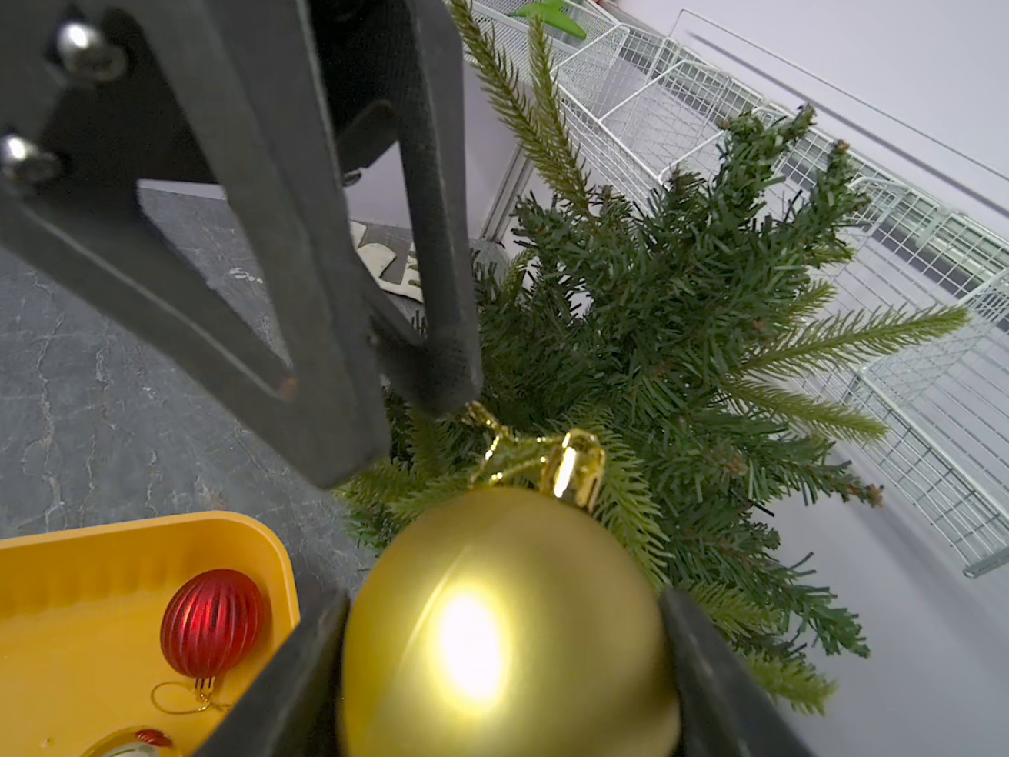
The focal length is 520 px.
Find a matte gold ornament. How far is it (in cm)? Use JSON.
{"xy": [507, 649], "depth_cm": 6.9}
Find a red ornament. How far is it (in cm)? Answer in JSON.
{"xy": [213, 621], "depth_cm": 31.1}
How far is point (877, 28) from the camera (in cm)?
44.3
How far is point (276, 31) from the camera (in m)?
0.061
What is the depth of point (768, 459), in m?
0.208
